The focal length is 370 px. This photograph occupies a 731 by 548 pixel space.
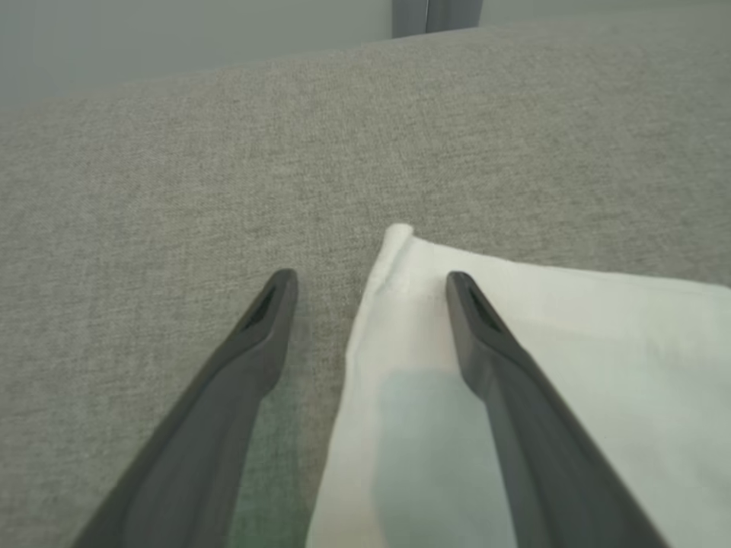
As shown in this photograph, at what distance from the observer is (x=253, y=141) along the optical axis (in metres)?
0.132

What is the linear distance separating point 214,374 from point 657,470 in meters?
0.095

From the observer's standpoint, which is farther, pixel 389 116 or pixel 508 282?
pixel 389 116

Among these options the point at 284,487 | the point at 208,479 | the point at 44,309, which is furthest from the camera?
the point at 44,309

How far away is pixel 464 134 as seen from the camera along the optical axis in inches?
5.00

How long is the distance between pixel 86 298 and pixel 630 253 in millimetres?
160

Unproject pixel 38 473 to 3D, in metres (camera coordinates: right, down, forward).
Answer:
(-0.083, 0.051, 0.090)

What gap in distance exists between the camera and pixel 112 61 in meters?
0.415

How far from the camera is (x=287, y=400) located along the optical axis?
94 millimetres

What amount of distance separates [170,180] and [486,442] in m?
0.126

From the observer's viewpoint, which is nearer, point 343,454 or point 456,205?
point 343,454

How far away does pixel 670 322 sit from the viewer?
0.095 m

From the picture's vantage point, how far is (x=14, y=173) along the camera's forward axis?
134 mm

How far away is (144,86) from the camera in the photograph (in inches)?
6.09

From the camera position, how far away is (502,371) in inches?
2.85

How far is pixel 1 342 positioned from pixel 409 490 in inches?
4.85

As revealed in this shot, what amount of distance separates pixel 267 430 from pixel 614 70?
0.581ft

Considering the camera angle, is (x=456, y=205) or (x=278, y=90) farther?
(x=278, y=90)

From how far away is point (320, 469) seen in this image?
0.087m

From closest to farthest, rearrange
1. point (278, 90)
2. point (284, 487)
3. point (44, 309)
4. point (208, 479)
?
point (208, 479) → point (284, 487) → point (44, 309) → point (278, 90)

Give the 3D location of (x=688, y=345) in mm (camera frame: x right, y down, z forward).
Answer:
(80, 18, 91)

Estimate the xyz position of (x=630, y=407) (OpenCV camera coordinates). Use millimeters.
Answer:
(61, 31, 86)
